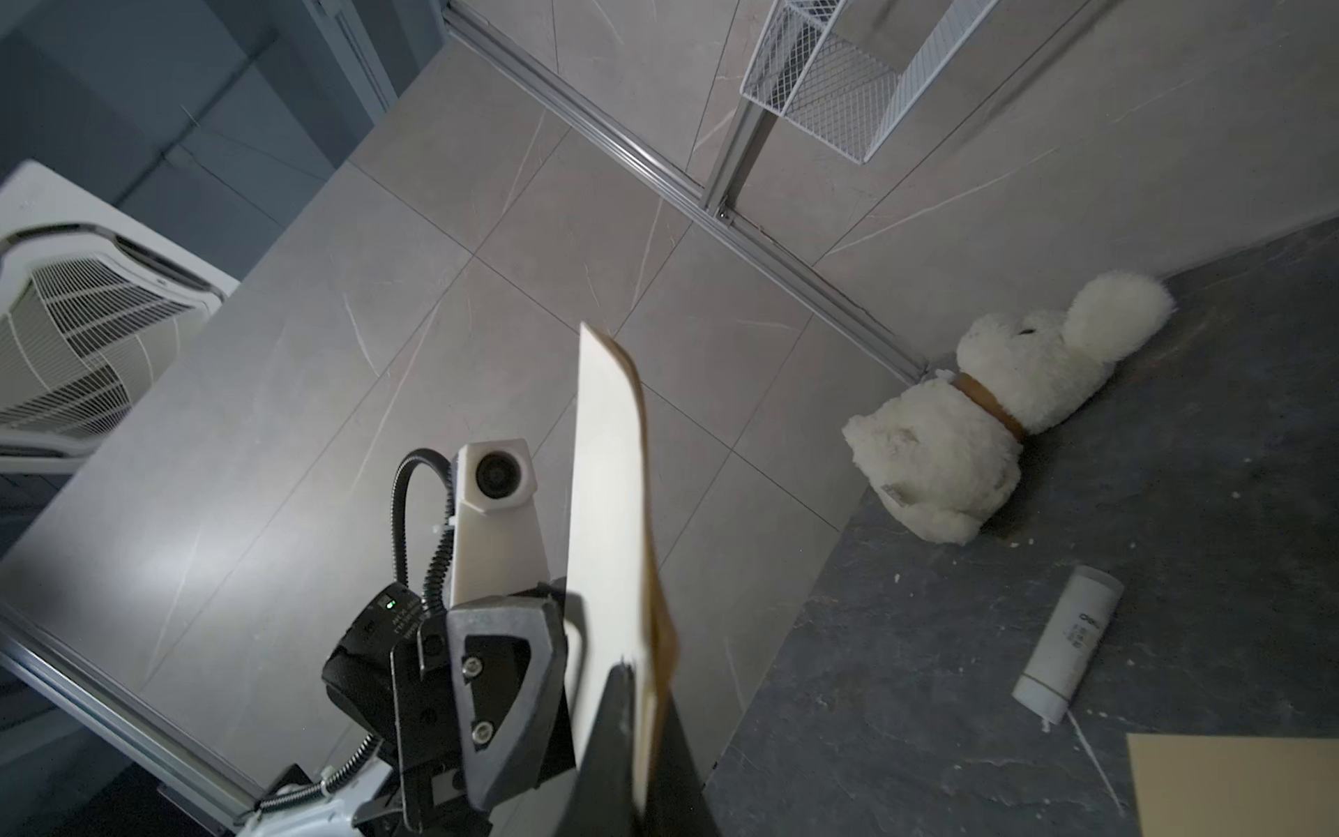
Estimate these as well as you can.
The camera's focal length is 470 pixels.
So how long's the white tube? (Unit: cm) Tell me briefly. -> My estimate is 9.8 cm.
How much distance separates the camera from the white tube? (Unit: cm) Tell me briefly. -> Around 30.6 cm.
